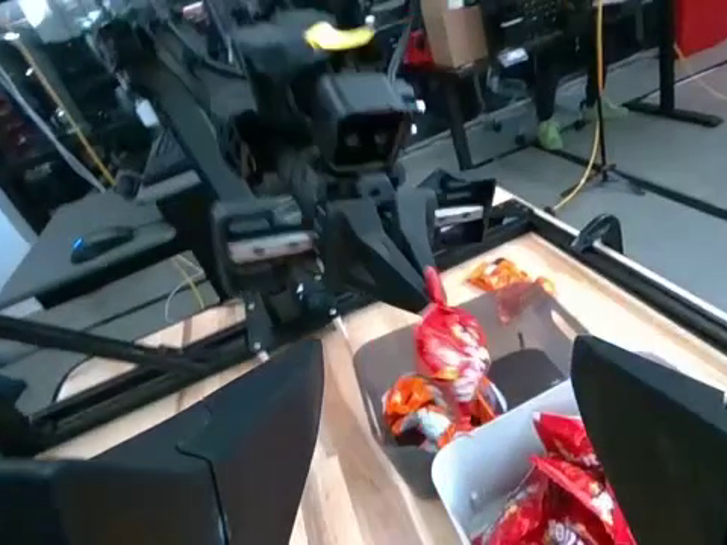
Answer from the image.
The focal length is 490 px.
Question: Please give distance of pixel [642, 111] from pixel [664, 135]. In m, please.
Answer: 0.47

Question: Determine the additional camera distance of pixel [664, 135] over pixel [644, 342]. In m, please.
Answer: 2.27

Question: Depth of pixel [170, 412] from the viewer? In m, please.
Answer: 0.63

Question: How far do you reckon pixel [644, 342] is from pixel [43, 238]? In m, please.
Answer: 1.31

